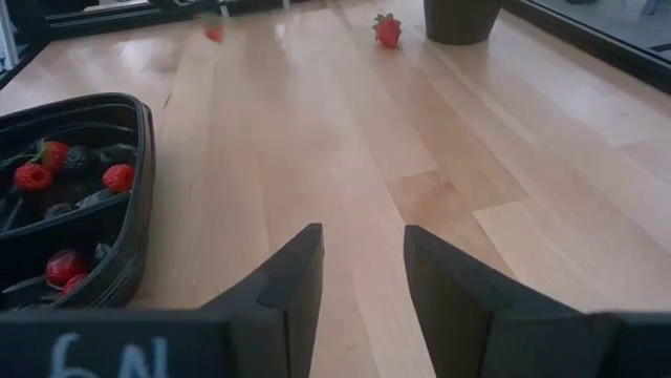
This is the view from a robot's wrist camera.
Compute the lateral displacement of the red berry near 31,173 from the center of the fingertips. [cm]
25.9 cm to the left.

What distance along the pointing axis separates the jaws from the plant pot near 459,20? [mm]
About 350 mm.

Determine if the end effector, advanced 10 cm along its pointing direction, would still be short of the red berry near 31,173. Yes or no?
Yes.

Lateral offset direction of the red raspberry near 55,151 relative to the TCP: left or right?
Left.

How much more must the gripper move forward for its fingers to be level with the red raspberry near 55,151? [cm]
About 18.2 cm.

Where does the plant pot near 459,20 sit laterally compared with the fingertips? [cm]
13.6 cm to the right.

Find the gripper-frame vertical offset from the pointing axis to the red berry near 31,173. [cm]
2.9 cm down.

